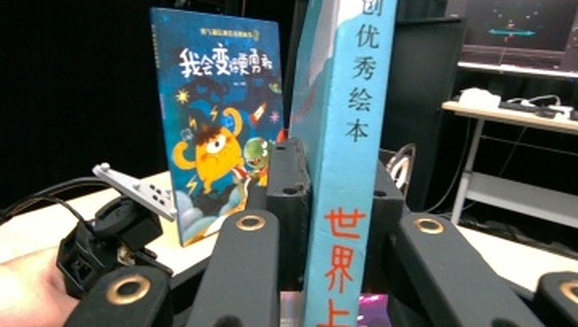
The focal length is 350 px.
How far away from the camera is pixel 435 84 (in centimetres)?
166.0

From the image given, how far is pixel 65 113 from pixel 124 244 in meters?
1.094

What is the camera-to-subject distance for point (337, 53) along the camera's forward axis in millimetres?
66

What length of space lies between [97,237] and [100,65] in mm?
1148

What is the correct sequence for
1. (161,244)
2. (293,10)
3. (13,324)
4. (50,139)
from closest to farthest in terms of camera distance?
1. (13,324)
2. (161,244)
3. (50,139)
4. (293,10)

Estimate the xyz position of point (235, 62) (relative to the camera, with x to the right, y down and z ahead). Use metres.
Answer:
(-0.075, -0.143, 0.492)

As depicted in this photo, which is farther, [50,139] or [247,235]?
[50,139]

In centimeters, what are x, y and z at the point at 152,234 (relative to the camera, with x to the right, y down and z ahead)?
(-10.9, 5.6, 28.0)

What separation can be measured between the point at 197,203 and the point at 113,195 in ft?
0.687

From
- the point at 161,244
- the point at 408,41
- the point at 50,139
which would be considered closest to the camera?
the point at 161,244

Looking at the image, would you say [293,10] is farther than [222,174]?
Yes

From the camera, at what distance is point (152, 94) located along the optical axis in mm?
1399

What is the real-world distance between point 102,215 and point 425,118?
1.689 metres

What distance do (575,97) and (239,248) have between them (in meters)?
2.061

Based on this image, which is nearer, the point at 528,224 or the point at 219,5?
the point at 219,5

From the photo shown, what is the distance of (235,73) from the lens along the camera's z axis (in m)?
0.494

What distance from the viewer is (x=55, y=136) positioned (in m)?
1.142

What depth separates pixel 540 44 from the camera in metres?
1.543

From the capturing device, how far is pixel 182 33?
1.378 feet

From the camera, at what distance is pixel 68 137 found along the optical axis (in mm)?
1176

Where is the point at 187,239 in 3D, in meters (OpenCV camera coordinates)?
(-0.133, 0.099, 0.462)

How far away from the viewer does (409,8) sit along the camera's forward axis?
2029 mm

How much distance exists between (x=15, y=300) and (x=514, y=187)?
1.980 meters
